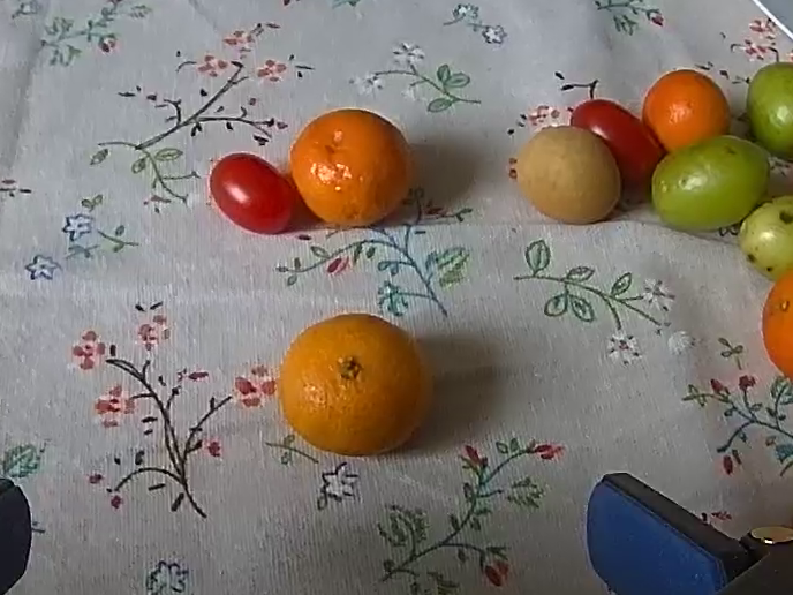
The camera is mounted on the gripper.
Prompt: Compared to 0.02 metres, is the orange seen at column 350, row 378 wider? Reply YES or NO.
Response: YES

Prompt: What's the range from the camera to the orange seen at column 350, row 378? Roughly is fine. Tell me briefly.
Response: 0.19 metres, roughly.

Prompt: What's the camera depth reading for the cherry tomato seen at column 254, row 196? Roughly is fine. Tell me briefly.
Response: Depth: 0.24 metres.

